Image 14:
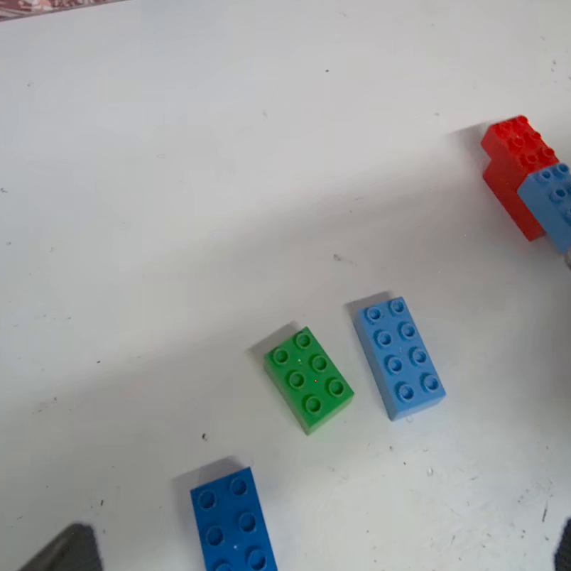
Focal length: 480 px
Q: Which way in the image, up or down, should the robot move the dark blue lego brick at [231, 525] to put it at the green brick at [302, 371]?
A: up
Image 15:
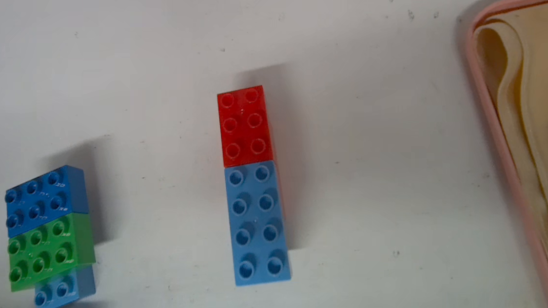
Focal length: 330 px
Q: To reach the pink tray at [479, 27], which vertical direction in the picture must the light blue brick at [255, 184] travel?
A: up
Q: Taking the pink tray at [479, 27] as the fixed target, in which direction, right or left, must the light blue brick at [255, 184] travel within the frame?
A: right
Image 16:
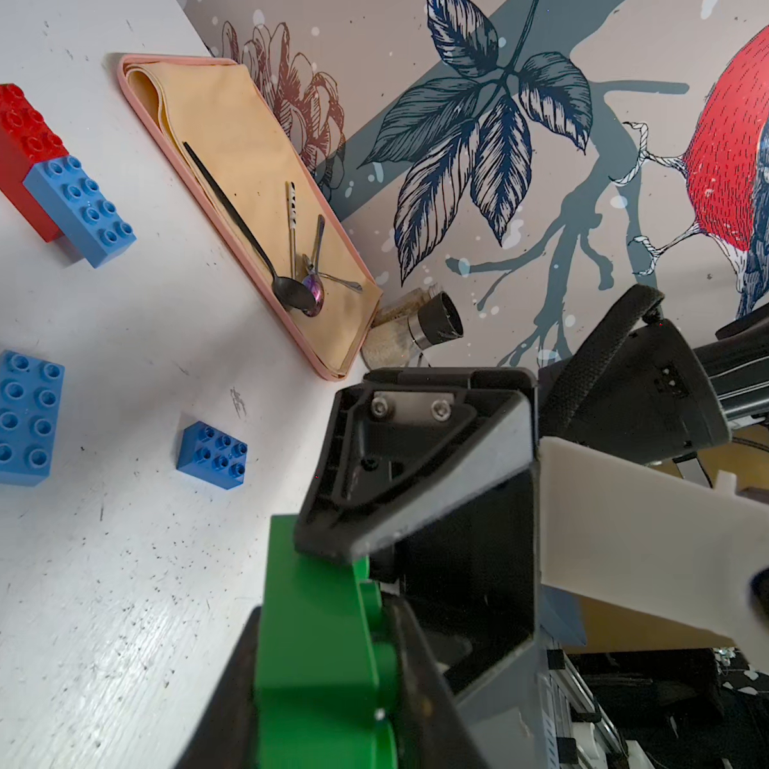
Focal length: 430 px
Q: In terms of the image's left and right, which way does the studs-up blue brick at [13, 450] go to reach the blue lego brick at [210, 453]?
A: right
